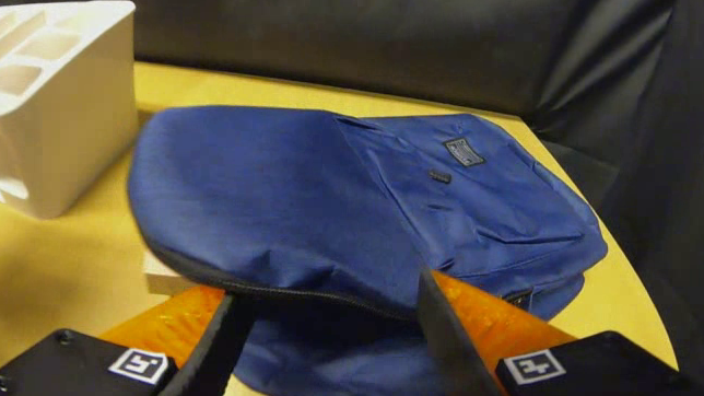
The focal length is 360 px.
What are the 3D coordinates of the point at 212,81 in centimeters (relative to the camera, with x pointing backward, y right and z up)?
(-54.2, -24.4, 22.1)

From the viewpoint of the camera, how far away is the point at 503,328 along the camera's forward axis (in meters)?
0.106

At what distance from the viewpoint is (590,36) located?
496mm

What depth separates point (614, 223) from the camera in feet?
2.323

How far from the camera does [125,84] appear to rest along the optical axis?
324mm

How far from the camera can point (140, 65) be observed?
1.766 feet

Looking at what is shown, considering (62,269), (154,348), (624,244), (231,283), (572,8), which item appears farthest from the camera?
(624,244)

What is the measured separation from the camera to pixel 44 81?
0.616ft

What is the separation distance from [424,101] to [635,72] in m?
0.505

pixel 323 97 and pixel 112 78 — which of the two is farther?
pixel 323 97

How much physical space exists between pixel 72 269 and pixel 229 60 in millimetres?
484

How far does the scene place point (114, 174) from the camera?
1.116 ft

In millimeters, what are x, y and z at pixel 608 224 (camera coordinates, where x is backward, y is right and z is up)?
(-728, 653, -118)

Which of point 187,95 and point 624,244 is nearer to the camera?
point 187,95

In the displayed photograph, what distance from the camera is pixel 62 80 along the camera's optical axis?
0.697 ft

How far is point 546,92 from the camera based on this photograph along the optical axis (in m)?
0.597

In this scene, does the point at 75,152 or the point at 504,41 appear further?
the point at 504,41

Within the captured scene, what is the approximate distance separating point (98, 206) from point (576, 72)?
0.816 m

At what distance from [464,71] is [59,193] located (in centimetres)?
64.2

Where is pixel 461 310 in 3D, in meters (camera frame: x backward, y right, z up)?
(-0.123, 0.041, -0.050)

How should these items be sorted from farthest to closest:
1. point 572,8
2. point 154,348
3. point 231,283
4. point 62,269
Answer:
point 572,8, point 62,269, point 231,283, point 154,348

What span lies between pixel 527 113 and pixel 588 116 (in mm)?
161

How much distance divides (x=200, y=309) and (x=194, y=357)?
35 millimetres
